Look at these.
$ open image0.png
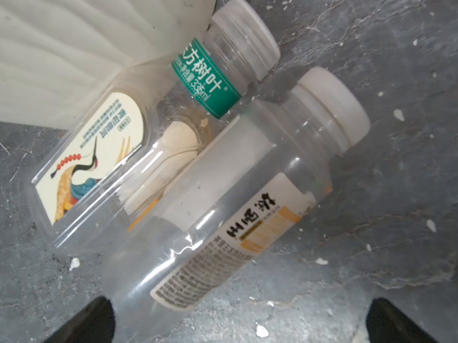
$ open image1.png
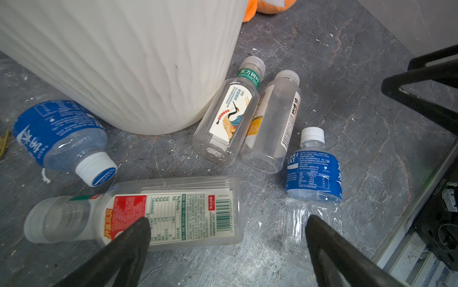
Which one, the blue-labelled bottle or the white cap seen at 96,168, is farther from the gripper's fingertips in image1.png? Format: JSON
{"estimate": "blue-labelled bottle"}
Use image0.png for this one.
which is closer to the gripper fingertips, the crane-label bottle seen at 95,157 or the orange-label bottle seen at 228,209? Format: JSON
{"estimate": "orange-label bottle"}
